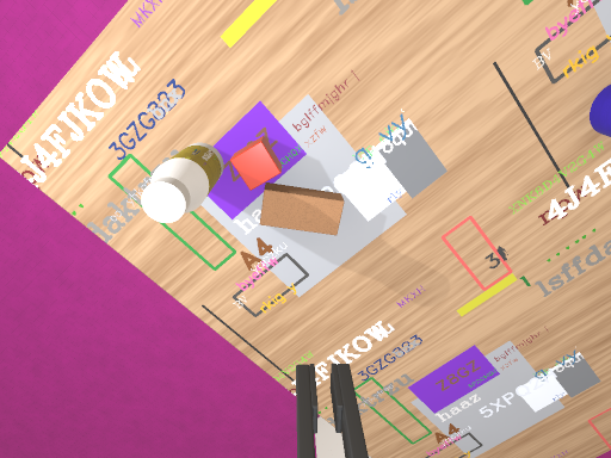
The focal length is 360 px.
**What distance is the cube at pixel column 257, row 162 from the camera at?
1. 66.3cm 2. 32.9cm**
2

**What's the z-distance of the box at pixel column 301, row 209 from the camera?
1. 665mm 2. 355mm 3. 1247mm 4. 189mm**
2

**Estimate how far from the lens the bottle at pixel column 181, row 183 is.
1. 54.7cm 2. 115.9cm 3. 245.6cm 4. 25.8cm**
4

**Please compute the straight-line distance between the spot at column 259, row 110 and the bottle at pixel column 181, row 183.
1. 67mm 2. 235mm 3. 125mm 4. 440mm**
3

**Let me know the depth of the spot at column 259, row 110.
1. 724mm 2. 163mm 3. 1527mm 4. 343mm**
4

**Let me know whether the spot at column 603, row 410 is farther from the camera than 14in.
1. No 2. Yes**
2

